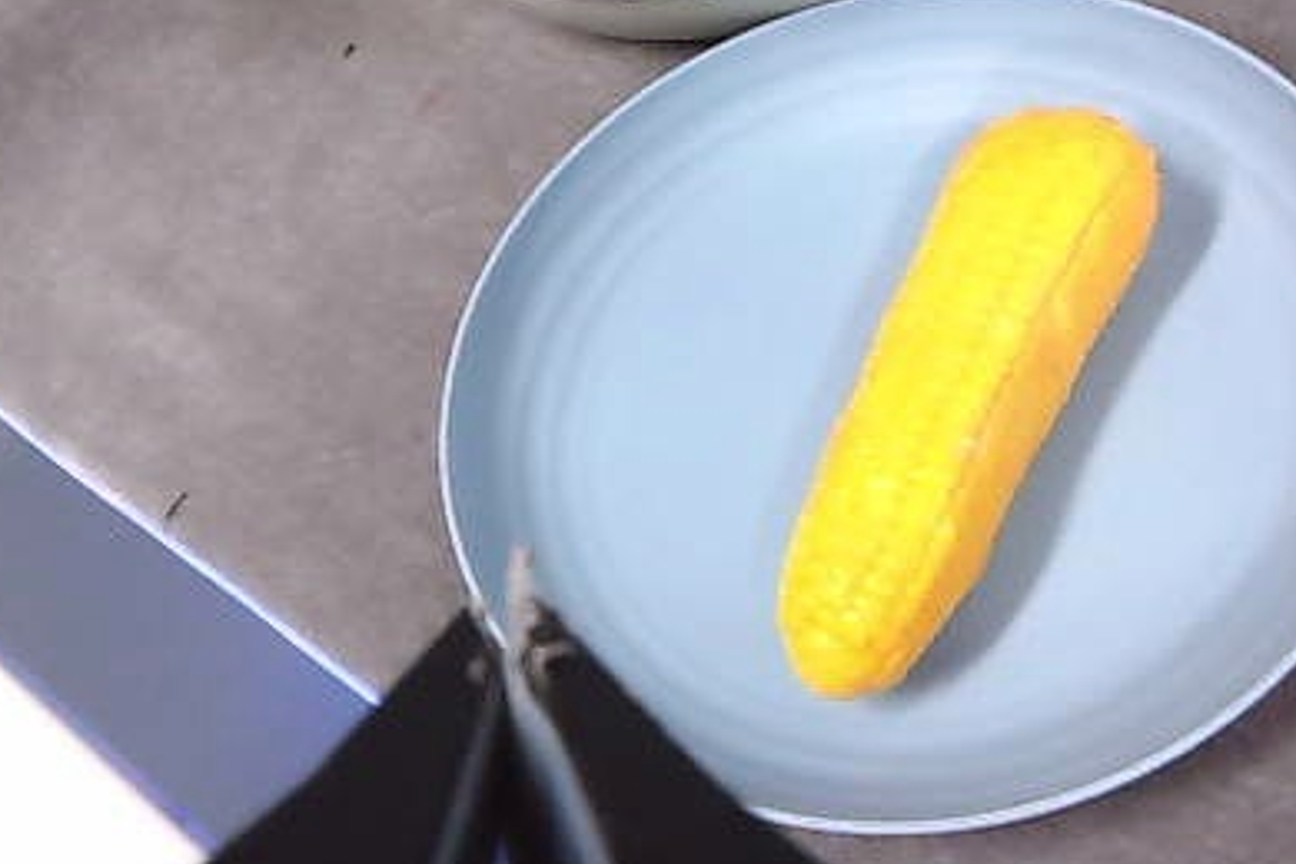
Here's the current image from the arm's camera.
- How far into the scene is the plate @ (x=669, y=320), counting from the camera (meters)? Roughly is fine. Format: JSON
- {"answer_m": 0.36}
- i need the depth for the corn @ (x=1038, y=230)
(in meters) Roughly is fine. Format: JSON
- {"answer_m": 0.30}
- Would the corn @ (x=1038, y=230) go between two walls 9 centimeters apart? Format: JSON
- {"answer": true}
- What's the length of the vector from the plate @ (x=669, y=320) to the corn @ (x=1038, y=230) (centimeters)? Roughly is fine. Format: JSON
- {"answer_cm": 9}
